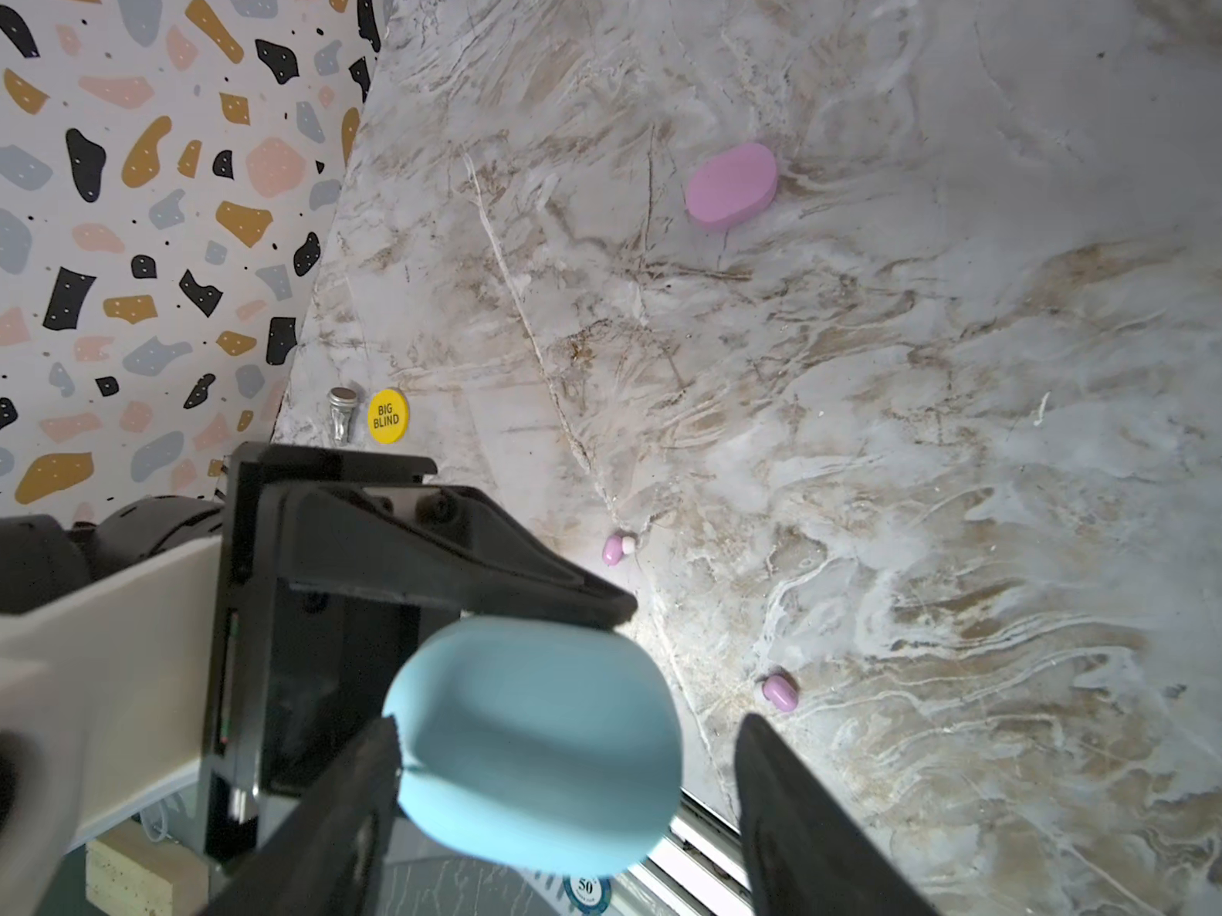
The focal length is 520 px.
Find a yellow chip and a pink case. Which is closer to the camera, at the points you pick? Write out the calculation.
Yellow chip: pixel (390, 406), depth ≈ 50.4 cm
Pink case: pixel (729, 187), depth ≈ 34.5 cm
Comparison: 34.5 < 50.4
Closer: pink case
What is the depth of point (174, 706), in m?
0.12
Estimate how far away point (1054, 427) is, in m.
0.29
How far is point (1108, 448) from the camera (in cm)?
27.6
